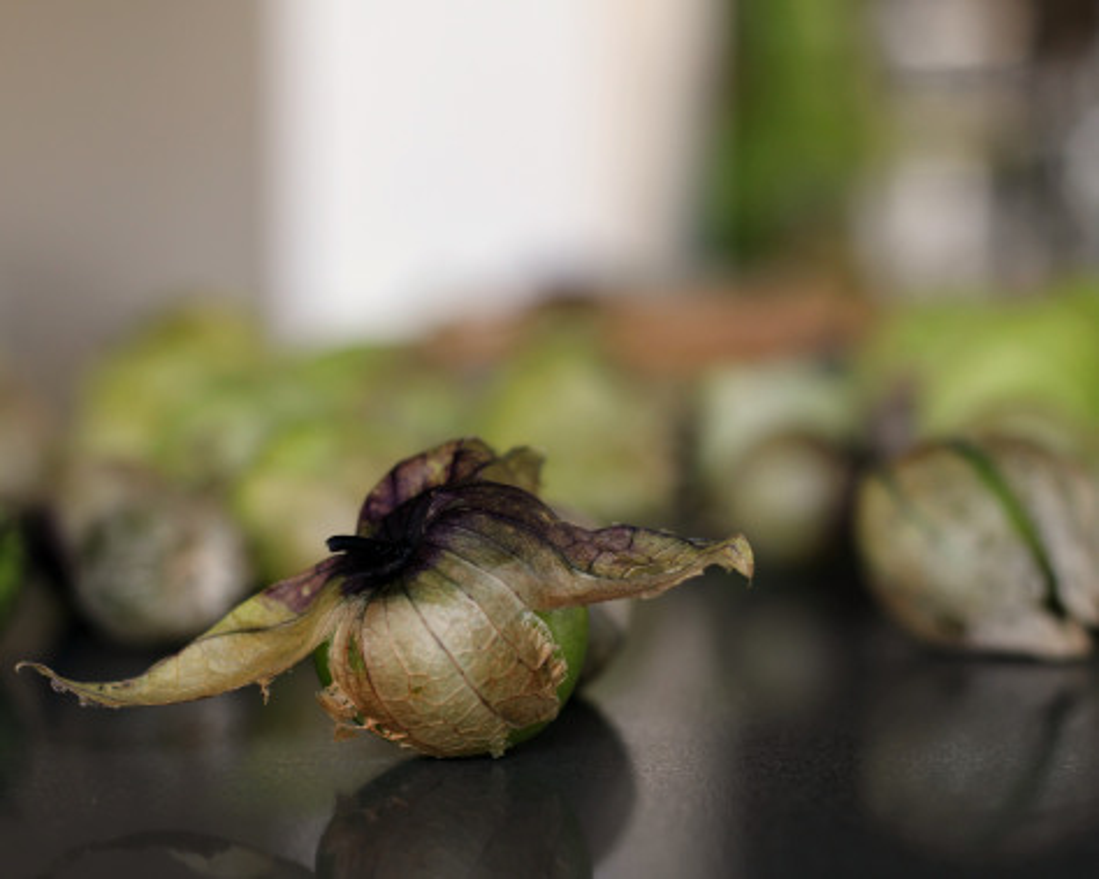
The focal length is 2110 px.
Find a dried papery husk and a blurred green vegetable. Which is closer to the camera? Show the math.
Dried papery husk: pixel (437, 608), depth ≈ 27.4 cm
Blurred green vegetable: pixel (587, 425), depth ≈ 50.1 cm
Compare the depths: 27.4 < 50.1
Closer: dried papery husk
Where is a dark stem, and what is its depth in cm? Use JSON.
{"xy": [369, 560], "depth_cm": 28.3}
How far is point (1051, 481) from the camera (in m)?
0.343
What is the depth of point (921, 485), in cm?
34.6
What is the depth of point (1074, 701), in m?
0.326
